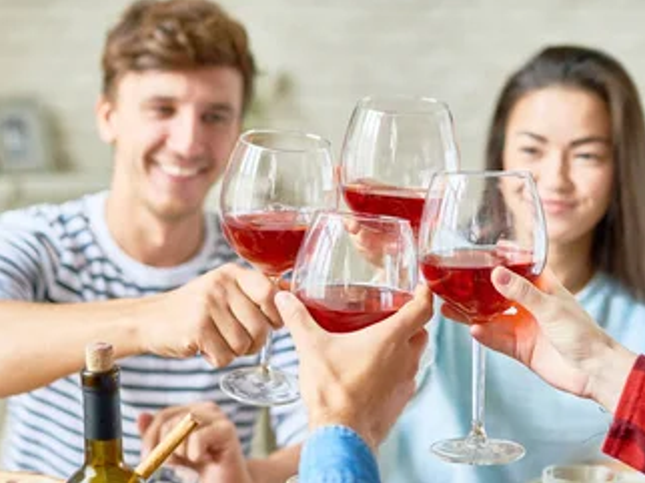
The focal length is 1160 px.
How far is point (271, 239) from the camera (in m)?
1.370
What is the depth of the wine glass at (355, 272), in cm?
122.7
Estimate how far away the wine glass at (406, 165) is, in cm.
139.7
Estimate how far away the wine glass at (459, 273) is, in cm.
127.0
